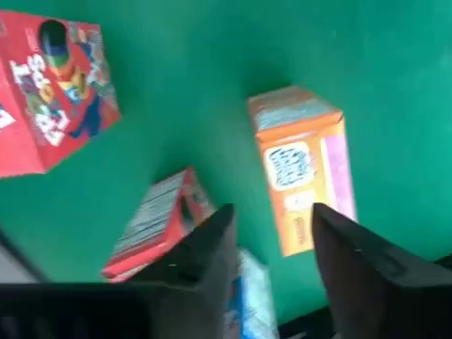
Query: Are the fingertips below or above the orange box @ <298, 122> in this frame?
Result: Below
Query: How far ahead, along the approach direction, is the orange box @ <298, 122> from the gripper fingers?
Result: 4.5 cm
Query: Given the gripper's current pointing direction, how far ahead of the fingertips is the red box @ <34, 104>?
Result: 4.9 cm
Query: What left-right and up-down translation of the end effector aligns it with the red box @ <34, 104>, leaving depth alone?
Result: 11.4 cm to the left; 3.3 cm up
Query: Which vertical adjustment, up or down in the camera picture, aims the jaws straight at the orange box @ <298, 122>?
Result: Up
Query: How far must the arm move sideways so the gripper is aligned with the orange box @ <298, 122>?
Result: 1.0 cm to the right
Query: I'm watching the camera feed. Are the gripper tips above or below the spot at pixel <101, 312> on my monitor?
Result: Above
